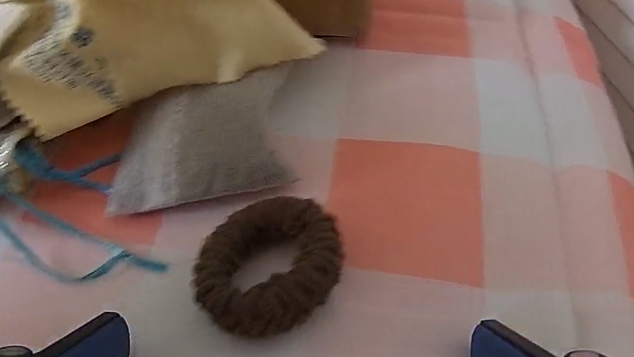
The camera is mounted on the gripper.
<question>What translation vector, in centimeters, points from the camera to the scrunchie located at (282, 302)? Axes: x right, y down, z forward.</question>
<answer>-0.5, 3.0, 14.7</answer>
